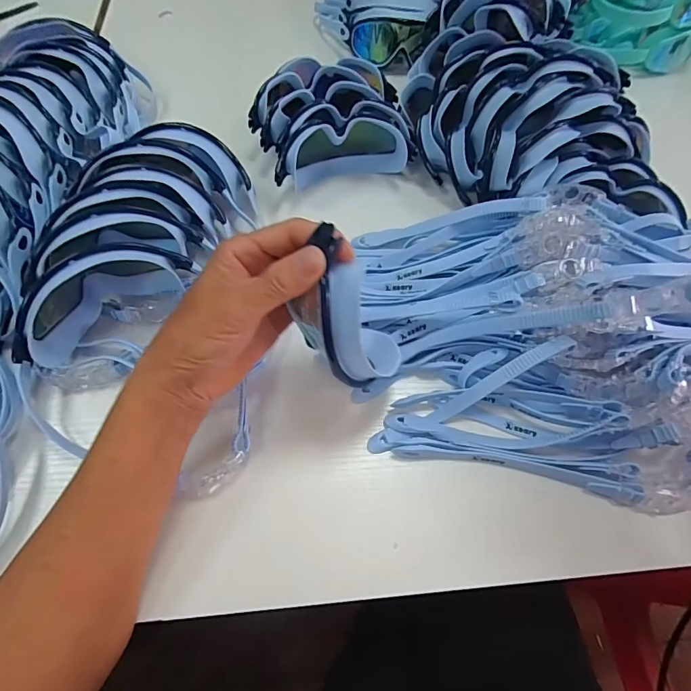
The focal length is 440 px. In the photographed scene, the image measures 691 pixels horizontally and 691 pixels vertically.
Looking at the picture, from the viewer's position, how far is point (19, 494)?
325mm

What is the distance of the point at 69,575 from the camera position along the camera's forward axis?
24.6 centimetres

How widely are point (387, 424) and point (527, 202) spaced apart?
0.233 m

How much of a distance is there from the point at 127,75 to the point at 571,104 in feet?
1.612

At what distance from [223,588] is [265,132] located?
1.401 feet

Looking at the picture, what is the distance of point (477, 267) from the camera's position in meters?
0.384

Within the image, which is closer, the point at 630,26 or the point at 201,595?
the point at 201,595

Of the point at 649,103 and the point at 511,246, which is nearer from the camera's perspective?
the point at 511,246

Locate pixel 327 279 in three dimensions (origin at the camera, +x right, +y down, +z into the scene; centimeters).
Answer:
(-1.0, -3.7, 24.2)

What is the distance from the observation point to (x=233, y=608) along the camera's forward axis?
298 mm

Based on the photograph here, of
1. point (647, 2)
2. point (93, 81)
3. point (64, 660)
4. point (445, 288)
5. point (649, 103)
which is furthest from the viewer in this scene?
point (649, 103)

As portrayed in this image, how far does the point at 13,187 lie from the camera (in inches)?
15.80

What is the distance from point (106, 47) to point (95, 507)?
54.0 centimetres

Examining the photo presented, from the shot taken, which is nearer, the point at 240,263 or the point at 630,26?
the point at 240,263

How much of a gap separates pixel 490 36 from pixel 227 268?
1.350ft

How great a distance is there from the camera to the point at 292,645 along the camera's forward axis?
90.5 centimetres

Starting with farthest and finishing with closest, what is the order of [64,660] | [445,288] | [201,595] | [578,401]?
[445,288], [578,401], [201,595], [64,660]

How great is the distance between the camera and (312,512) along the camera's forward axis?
1.089 feet

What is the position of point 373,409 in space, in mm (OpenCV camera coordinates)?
(24, 55, 374)

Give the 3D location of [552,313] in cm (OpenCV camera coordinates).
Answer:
(15.9, -2.4, 33.5)

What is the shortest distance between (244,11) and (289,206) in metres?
0.425

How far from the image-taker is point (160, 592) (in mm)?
298

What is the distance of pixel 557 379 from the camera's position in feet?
1.162
